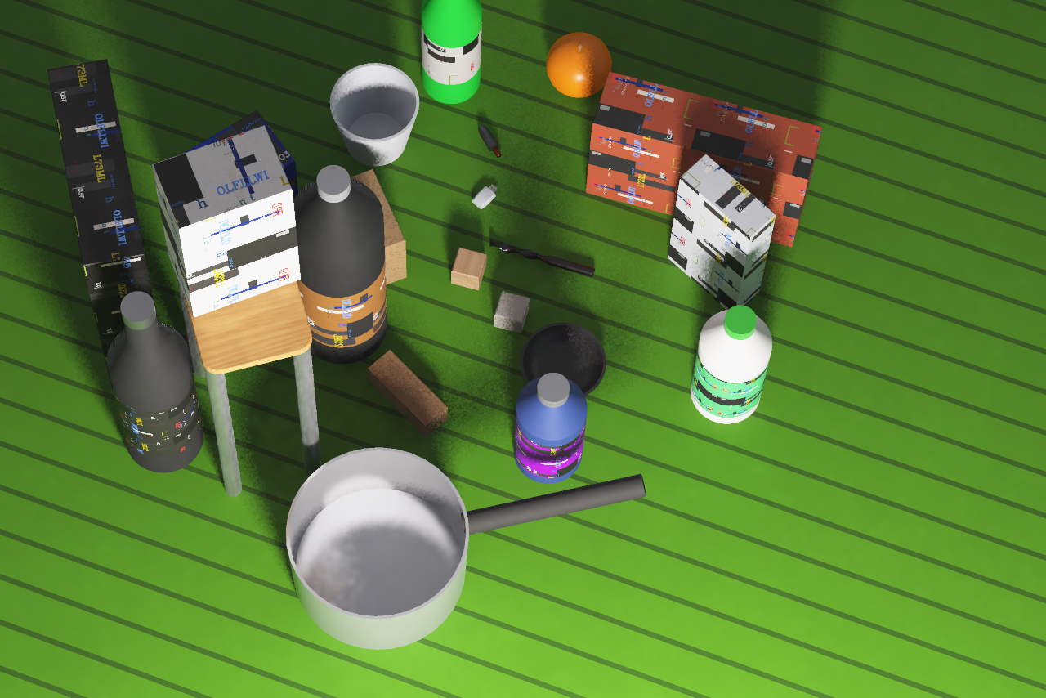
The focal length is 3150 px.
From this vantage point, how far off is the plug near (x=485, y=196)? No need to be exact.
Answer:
316 cm.
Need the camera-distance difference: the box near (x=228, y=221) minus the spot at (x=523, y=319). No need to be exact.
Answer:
-47 cm.
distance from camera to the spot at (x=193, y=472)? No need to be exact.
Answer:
304 cm.
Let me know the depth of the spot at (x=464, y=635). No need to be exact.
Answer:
298 cm.
